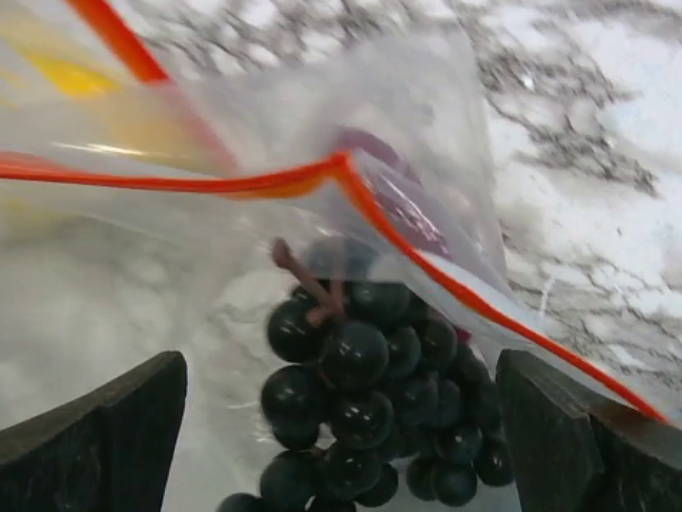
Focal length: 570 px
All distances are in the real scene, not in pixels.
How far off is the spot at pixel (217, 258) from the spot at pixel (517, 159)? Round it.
~17 centimetres.
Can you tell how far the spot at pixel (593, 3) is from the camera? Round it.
~31 centimetres.
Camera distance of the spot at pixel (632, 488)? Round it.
~7 centimetres.
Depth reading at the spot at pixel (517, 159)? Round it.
~30 centimetres.
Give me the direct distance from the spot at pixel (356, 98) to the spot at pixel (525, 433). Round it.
~24 centimetres.
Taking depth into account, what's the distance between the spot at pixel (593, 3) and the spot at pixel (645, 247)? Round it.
~14 centimetres.
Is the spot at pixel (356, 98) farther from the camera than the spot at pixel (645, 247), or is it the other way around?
The spot at pixel (356, 98).
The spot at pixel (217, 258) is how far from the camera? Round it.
~32 centimetres.
